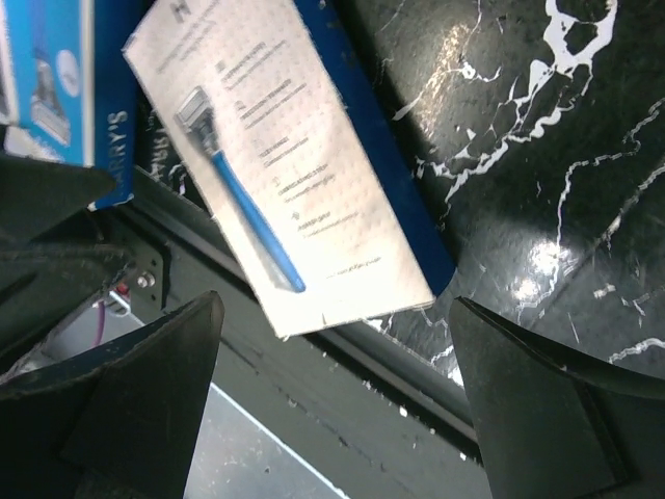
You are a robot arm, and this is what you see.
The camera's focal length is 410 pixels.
Input: Determine whether the box at pixel x=75, y=83 is positioned to the right of the gripper in the frame.
a) Yes
b) No
Output: b
Input: how far do the fingers have to go forward to get to the box at pixel x=75, y=83
a) 174 mm
b) 85 mm
Output: a
